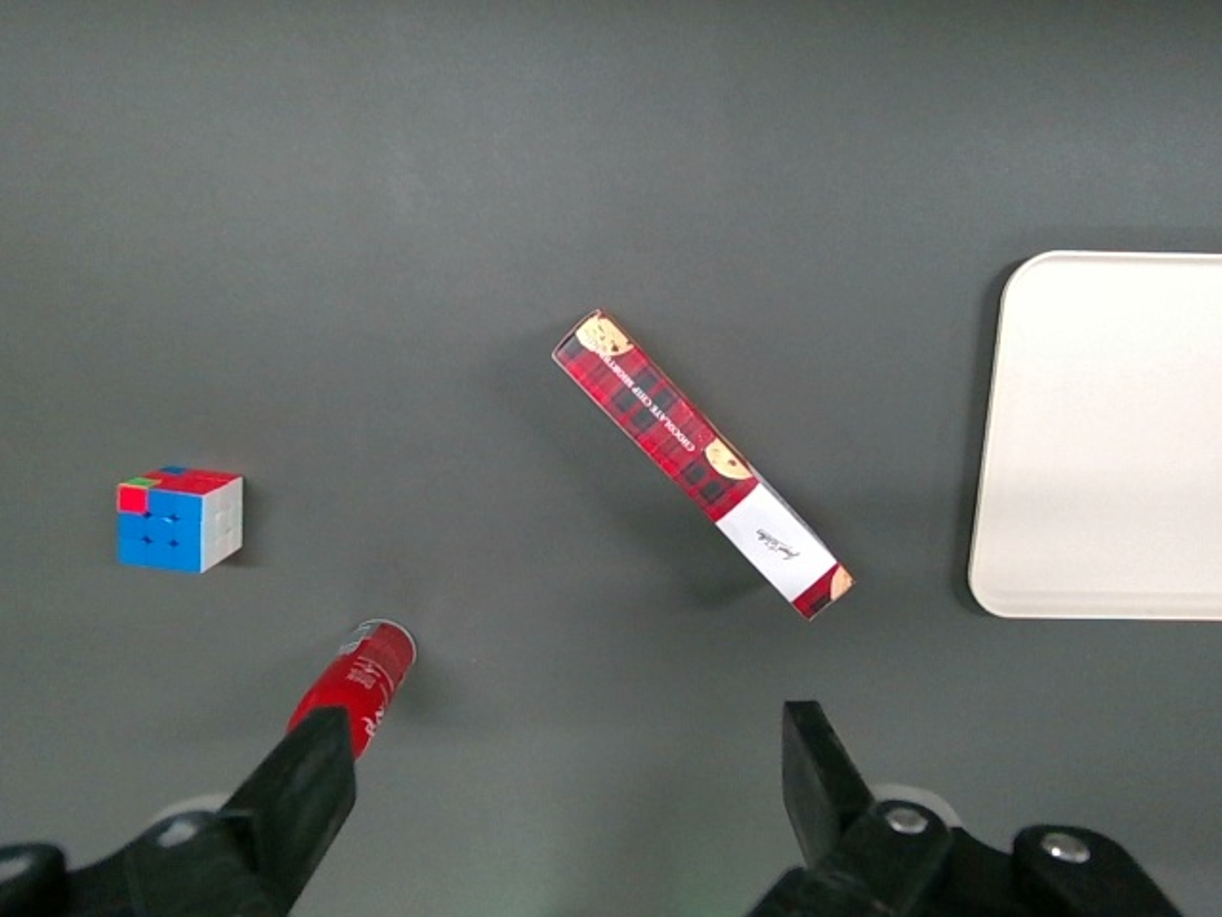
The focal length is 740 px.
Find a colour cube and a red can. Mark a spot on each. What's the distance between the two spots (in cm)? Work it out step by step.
Colour cube: at (182, 520), depth: about 48.8 cm
Red can: at (359, 681), depth: about 47.7 cm
Gap across the image: about 16.0 cm
Depth gap = 48.8 - 47.7 = 1.1 cm
Straight-line distance = sqrt(gap across the image^2 + depth gap^2) = sqrt(16.0^2 + 1.1^2) = 16.0 cm
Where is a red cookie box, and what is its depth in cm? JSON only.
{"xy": [701, 463], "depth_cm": 44.9}
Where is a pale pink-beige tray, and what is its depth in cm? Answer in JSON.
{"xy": [1108, 440], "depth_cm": 53.0}
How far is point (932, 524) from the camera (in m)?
0.55
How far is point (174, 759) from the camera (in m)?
0.58
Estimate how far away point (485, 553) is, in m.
0.55
